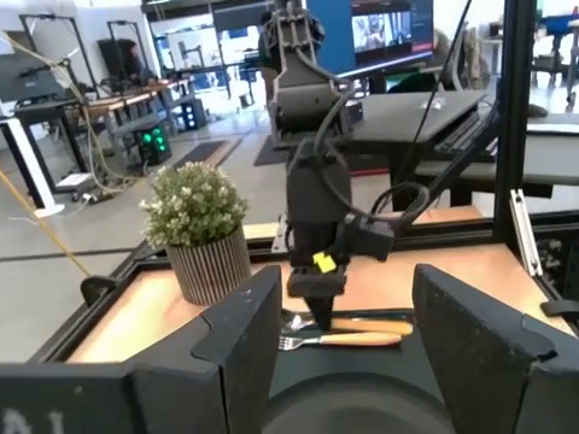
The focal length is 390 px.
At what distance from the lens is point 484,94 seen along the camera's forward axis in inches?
56.08

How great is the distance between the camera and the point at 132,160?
18.464 ft

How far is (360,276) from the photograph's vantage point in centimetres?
70.9

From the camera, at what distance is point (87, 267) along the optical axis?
10.588ft

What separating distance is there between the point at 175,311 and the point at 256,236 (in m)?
0.266

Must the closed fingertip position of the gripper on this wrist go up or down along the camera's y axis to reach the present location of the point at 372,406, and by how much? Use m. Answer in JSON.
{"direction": "down", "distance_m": 0.192}

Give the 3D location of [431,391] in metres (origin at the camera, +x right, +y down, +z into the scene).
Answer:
(0.170, 0.209, 0.453)

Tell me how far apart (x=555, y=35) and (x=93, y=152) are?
6.177 meters

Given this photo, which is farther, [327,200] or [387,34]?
[387,34]

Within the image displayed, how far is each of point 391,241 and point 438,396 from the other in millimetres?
194

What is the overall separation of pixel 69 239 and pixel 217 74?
3.502 metres

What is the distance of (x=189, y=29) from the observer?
19.108ft

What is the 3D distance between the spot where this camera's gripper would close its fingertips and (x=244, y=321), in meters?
0.044

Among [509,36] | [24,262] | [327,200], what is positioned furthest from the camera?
[24,262]

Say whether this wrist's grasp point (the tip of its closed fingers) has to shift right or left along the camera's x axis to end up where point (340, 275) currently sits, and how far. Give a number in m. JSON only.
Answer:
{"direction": "right", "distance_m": 0.035}

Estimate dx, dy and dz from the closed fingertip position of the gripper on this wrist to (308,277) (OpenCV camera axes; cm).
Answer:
(0.2, 4.0, 27.9)

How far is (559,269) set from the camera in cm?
73.2

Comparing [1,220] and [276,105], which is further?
[1,220]

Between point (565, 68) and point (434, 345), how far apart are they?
6004 mm

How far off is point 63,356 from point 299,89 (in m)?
0.541

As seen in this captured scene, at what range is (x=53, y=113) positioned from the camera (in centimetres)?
472.0

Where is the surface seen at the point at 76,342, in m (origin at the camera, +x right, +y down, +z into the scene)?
(-0.345, 0.205, 0.649)

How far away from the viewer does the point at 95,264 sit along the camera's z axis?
3.221m

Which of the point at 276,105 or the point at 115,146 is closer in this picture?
the point at 276,105

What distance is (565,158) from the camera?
889 mm

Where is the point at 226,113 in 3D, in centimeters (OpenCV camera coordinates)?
(-100.6, -165.3, 634.7)

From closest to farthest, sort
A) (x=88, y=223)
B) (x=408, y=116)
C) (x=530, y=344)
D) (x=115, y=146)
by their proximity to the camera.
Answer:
(x=530, y=344)
(x=408, y=116)
(x=88, y=223)
(x=115, y=146)
